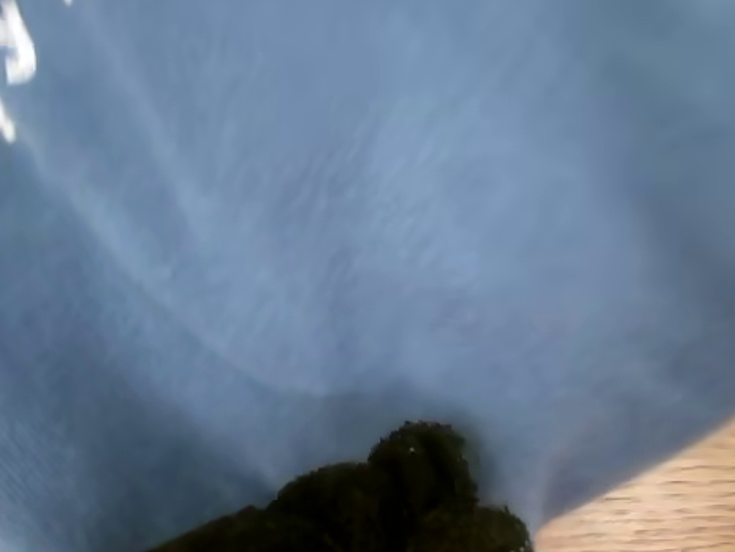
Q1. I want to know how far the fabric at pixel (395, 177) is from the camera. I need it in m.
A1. 0.099 m

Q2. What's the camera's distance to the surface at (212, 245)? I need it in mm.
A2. 101 mm

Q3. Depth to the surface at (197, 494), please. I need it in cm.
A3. 10.2 cm

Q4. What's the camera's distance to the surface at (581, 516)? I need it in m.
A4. 0.107 m

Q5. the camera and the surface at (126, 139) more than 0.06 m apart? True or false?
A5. true

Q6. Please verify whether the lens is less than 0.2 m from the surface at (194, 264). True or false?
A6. true

